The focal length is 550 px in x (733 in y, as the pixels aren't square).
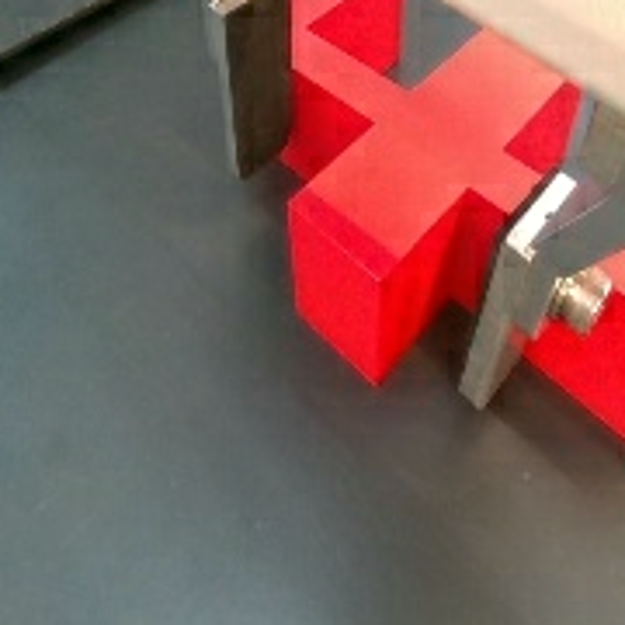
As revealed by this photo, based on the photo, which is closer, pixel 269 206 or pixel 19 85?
pixel 269 206

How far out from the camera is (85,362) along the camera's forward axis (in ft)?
0.494

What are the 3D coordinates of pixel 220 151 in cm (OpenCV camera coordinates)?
(-3.2, -4.3, 19.5)

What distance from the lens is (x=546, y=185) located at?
0.386 feet

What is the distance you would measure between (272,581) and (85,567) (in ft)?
0.140

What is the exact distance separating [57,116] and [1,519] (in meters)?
0.127

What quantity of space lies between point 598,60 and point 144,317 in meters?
0.126

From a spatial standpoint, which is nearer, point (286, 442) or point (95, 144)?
point (286, 442)

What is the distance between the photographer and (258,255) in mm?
168

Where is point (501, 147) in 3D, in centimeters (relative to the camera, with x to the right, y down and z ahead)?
(4.9, -3.2, 14.1)

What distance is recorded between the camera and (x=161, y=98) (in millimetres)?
214

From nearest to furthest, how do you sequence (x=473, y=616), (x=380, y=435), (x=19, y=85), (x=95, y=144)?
1. (x=473, y=616)
2. (x=380, y=435)
3. (x=95, y=144)
4. (x=19, y=85)

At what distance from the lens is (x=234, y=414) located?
13.9cm

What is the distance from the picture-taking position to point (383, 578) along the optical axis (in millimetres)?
116

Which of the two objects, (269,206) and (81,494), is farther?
(269,206)

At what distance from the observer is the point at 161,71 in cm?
22.4

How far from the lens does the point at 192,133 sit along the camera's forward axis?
20.1cm

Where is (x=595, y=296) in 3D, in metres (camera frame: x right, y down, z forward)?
(0.063, -0.003, 0.118)

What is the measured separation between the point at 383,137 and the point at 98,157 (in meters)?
0.108

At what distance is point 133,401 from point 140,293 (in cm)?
3.0

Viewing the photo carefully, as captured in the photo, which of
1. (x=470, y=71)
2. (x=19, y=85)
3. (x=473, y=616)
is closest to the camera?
(x=473, y=616)

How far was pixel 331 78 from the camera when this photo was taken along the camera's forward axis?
161mm

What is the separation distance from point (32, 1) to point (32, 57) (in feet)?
0.056
